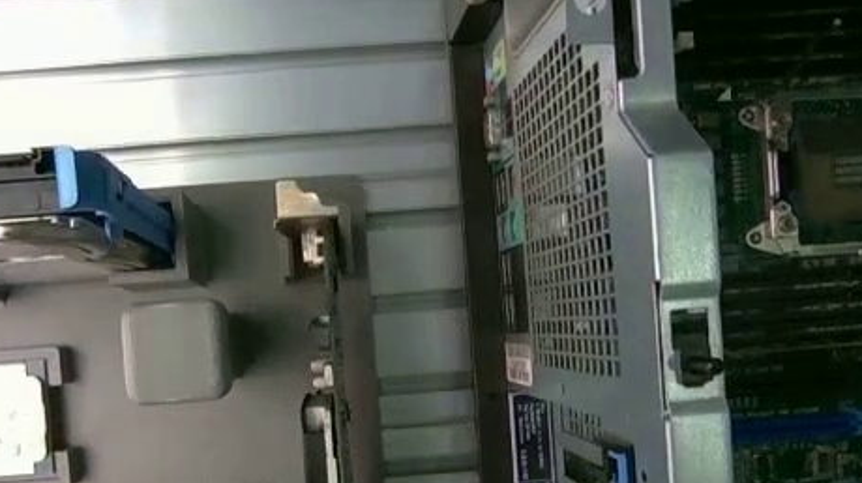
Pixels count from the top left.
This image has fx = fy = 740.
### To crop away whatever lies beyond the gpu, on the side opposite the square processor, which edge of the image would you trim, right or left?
right

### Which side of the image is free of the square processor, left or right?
right

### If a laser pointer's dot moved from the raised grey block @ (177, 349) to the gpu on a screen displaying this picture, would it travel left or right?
right

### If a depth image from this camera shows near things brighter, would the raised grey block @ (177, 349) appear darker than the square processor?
no

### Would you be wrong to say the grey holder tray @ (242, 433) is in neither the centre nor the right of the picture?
no

